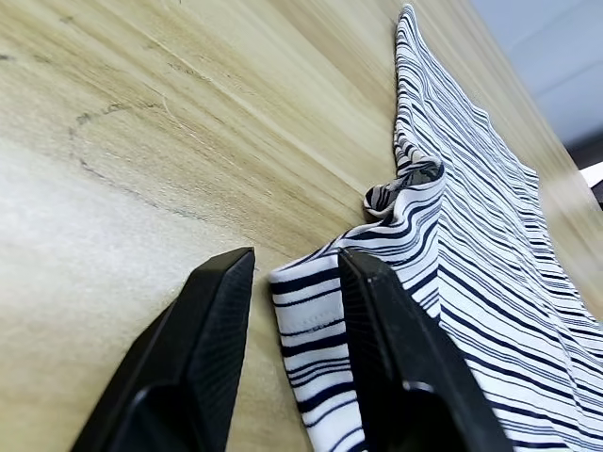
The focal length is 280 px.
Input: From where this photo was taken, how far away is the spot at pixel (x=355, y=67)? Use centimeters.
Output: 21.1 cm
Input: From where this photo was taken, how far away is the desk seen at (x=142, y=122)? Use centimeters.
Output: 10.2 cm
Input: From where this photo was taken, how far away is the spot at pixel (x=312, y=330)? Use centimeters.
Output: 11.1 cm
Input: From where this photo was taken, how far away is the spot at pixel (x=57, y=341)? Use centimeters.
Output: 7.2 cm
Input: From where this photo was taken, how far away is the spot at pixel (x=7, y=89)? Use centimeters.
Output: 8.0 cm
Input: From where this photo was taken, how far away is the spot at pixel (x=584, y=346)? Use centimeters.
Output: 30.3 cm
